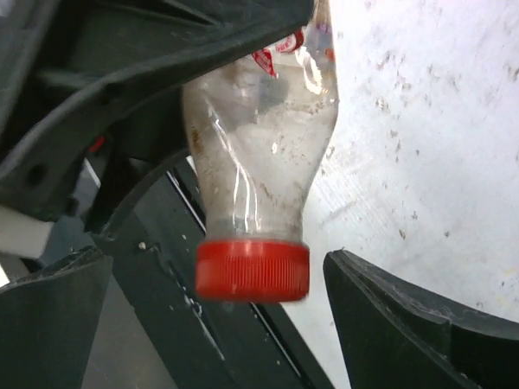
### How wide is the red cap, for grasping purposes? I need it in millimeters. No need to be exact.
Around 20 mm

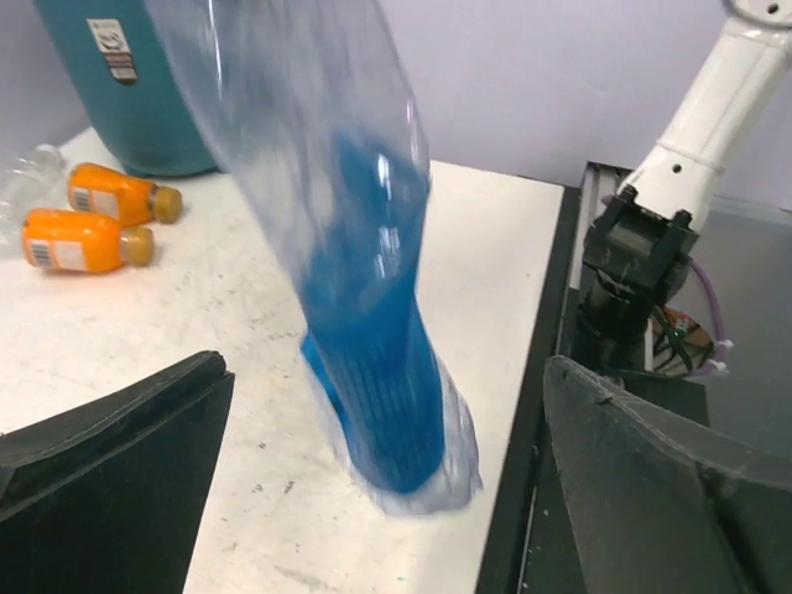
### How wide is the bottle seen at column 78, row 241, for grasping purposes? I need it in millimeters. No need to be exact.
Around 61 mm

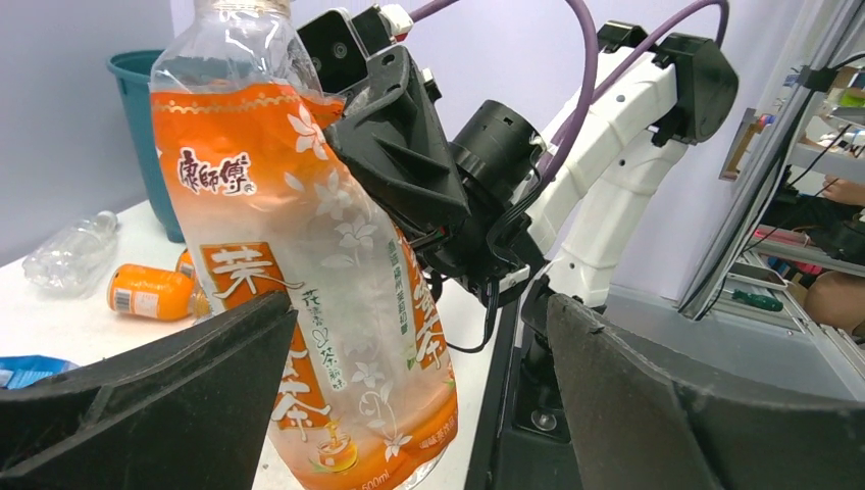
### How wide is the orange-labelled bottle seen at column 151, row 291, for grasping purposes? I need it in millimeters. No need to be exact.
Around 62 mm

